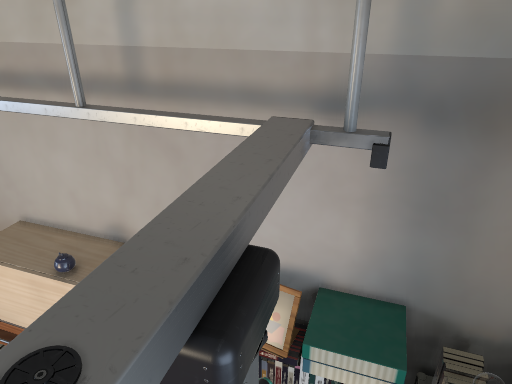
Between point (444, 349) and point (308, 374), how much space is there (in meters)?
0.47

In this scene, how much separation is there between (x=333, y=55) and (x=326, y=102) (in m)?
0.13

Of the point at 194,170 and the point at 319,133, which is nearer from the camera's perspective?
the point at 319,133

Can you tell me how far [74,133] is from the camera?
4.959ft

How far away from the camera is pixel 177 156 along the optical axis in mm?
1393

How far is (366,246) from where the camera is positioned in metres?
1.29

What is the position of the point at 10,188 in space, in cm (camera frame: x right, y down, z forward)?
(-116.9, -1.7, 179.1)

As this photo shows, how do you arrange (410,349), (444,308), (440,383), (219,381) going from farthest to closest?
(410,349) > (444,308) > (440,383) > (219,381)

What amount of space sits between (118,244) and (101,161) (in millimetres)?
386

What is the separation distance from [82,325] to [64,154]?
1409mm

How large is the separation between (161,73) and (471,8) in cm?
91.7

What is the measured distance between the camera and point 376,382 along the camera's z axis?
1147 mm

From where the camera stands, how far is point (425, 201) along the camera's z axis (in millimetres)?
1158

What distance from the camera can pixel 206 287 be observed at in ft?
1.49

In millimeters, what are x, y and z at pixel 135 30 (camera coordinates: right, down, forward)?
(-396, -530, 1235)

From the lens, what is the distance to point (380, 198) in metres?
1.20

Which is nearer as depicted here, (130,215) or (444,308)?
(444,308)

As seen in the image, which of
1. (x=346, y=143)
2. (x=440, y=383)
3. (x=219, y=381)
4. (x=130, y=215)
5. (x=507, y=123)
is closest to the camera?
(x=219, y=381)

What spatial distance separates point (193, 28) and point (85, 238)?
1.08 meters

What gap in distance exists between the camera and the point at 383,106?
108.1 centimetres

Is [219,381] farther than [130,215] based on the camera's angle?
No

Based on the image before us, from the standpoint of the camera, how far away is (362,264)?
4.356 feet

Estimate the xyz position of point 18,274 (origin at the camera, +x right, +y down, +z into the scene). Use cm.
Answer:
(-96.6, 33.6, 152.9)
